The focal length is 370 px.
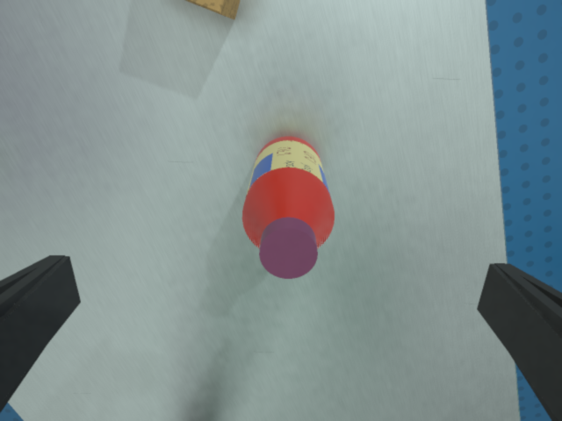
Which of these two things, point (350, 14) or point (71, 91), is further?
point (71, 91)

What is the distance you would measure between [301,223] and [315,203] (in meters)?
0.023

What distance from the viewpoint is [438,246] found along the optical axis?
1.140 ft

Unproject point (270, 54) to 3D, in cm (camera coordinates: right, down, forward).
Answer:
(-0.8, -11.8, 28.2)

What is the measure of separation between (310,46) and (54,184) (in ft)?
0.814

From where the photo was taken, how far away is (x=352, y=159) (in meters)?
0.315

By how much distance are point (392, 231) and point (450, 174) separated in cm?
7.0

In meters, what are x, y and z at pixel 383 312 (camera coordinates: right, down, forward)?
(0.104, 0.104, 0.380)

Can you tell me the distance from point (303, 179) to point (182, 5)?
16.4 cm

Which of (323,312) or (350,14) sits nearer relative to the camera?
(350,14)

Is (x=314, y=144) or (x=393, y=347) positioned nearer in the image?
(x=314, y=144)

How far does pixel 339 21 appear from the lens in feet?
0.893

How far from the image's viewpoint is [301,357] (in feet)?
1.335

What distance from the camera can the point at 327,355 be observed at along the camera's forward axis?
40.5 cm

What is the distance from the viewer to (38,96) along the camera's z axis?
11.71 inches

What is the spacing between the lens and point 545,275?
1.248 metres

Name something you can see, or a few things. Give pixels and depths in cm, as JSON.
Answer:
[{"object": "bottle", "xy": [288, 207], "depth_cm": 20.4}]

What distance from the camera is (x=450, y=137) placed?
30.6 centimetres
